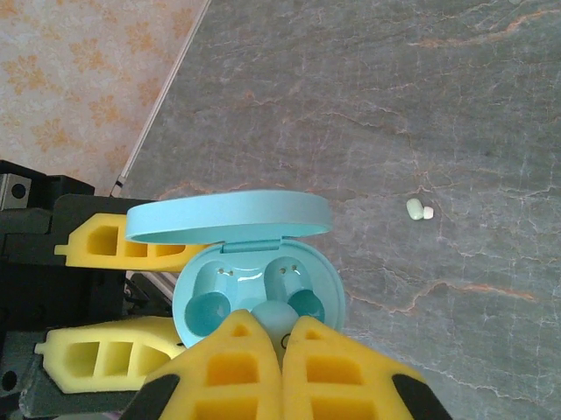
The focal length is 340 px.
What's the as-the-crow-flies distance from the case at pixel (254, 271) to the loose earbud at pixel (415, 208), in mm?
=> 263 mm.
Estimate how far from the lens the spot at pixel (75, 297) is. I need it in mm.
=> 146 mm.
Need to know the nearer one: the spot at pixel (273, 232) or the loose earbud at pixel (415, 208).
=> The spot at pixel (273, 232).
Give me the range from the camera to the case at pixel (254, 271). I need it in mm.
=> 110 mm.
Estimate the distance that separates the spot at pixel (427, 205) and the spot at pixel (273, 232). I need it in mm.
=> 283 mm.
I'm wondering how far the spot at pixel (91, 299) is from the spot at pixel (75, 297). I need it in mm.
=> 8 mm.
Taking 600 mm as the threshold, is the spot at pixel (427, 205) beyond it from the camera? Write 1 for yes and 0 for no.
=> 0
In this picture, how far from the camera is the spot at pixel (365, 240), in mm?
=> 364 mm.
